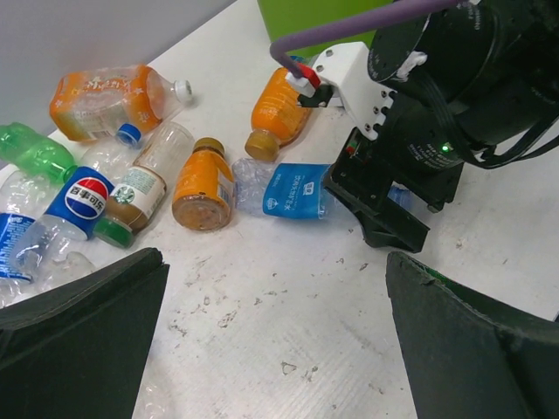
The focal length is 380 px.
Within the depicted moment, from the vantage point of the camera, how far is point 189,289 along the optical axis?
410 mm

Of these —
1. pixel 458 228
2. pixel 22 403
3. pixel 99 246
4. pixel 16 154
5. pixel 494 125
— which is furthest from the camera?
pixel 16 154

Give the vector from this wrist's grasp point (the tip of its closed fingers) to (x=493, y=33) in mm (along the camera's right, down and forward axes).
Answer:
(111, -108, 40)

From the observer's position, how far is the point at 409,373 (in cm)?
11.9

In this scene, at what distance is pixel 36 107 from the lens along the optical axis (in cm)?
59.6

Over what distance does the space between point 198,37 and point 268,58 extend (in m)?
0.172

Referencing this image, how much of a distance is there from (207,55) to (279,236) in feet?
1.302

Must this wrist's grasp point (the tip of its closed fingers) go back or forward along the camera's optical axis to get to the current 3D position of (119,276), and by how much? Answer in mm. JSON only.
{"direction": "back", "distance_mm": 39}

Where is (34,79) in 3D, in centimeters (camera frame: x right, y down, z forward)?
(-37.1, -19.6, 57.5)

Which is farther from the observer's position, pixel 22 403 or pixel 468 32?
pixel 468 32

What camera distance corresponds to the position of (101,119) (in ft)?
1.763

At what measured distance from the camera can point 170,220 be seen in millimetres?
469

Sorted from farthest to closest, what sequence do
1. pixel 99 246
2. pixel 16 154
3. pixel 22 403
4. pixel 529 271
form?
pixel 16 154 → pixel 99 246 → pixel 529 271 → pixel 22 403

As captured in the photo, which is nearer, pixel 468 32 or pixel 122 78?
pixel 468 32

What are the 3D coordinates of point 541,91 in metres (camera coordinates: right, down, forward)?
(0.139, -0.063, 0.197)

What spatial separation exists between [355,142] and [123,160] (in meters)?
0.353

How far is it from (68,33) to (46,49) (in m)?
0.040

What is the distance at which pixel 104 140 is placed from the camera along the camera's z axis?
1.820 ft

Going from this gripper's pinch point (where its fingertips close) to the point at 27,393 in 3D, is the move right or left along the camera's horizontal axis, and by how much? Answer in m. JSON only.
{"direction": "left", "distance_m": 0.046}

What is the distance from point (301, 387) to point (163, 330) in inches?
6.09

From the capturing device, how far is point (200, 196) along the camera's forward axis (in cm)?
40.2

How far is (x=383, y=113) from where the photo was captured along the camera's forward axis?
0.282 metres

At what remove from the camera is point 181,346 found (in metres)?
0.375

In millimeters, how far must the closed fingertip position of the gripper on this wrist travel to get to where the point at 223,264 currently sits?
278

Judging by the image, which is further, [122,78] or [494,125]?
[122,78]

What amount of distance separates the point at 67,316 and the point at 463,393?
0.296ft

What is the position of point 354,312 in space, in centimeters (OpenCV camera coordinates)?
(7.1, 9.8, 35.6)
